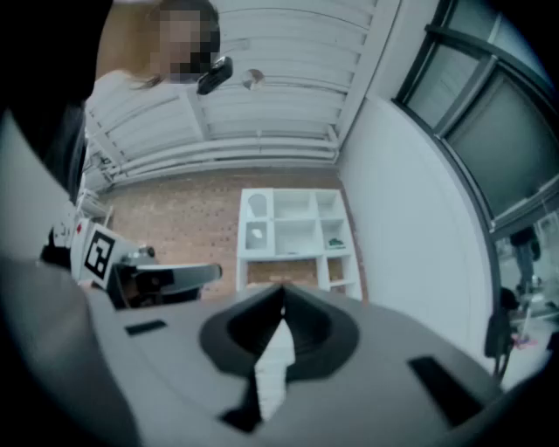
What's the depth to point (360, 221)? Report lengths in meters.
1.43
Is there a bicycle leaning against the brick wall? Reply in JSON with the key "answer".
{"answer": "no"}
What's the length of the vector from point (199, 114) to the shelf at pixel (296, 229)? Report lengths in meters.
1.83
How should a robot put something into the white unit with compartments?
Line the item up with an open compartment and lower it in slowly so it doesn't hit the dividers.
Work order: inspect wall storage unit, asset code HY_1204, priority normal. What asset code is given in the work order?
HY_1204
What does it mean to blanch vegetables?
Boil them briefly, then cool them in ice water.
How far back from the lens is the shelf at pixel (296, 229)? Report lengths in meters.
1.37
How far does point (199, 114) lie from the point of view of this shot? Report lengths in meters.
1.20
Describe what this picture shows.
A wide-angle view from a gripper shows a white compartment unit against a brick wall, with a white ribbed ceiling, dark-framed windows on the right, a person with a blurred face at the top left, and another device with a square black-and-white marker on the left.
